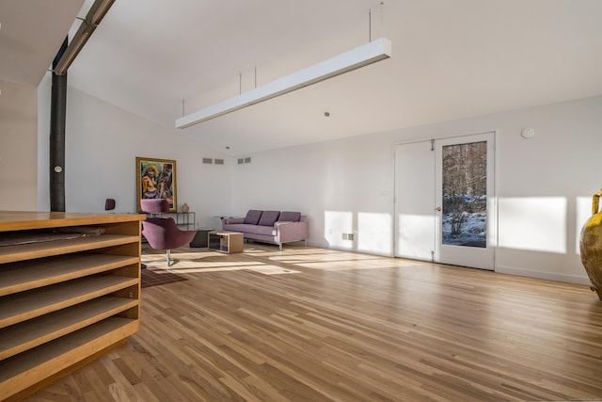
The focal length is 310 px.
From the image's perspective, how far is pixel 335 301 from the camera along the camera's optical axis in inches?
140

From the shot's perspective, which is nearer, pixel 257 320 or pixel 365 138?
pixel 257 320

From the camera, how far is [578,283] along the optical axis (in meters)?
4.43

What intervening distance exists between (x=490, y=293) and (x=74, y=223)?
4.44 meters

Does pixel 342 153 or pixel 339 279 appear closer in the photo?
pixel 339 279

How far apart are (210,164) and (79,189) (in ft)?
11.7

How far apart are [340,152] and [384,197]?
1.58 m

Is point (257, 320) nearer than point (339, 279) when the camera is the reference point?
Yes

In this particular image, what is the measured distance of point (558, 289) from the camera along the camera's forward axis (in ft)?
13.6

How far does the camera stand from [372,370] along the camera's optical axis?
2088mm

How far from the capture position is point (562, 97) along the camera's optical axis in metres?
4.52

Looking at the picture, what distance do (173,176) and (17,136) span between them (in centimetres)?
488

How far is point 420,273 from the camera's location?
5.03m

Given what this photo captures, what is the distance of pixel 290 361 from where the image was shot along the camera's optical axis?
7.23ft

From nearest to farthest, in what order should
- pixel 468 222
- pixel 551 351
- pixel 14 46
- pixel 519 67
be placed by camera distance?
pixel 551 351 < pixel 14 46 < pixel 519 67 < pixel 468 222

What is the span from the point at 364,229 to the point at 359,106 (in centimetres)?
266

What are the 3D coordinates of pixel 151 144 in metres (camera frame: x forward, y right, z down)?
(8.74, -4.20, -1.59)

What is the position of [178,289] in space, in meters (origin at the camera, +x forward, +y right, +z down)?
(4.02, -1.59, 1.15)

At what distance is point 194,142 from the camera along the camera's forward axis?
31.6ft

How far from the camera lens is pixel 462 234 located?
556cm

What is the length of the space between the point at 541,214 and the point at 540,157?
2.84ft

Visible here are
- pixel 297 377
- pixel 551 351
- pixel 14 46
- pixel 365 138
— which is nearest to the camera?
pixel 297 377

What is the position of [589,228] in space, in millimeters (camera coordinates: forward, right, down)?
(3562, 3309, 313)
